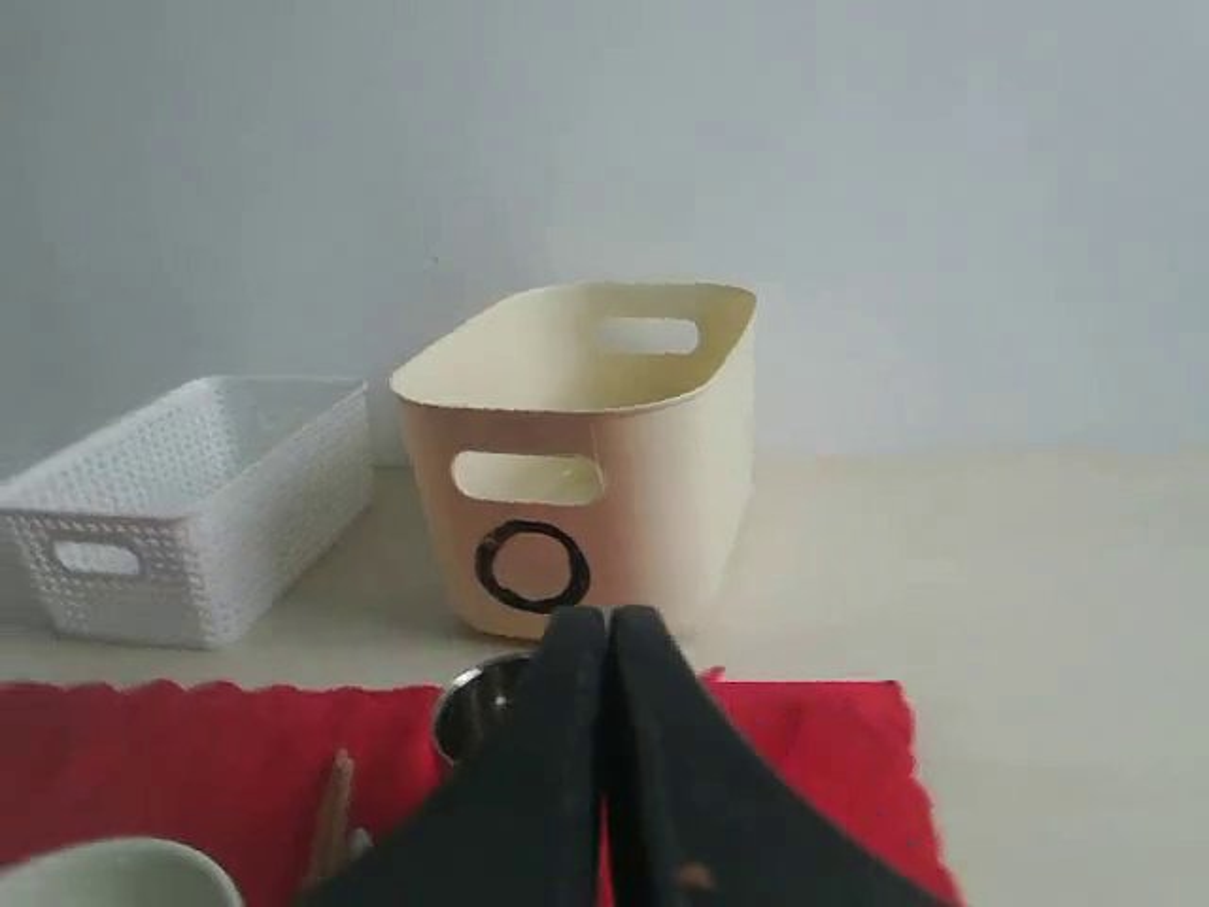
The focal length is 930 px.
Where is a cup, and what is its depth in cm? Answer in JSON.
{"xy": [476, 709], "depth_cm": 35.4}
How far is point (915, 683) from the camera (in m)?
0.449
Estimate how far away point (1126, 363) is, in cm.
64.8
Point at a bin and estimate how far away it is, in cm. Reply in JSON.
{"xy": [588, 444], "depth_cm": 44.4}
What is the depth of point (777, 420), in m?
0.695
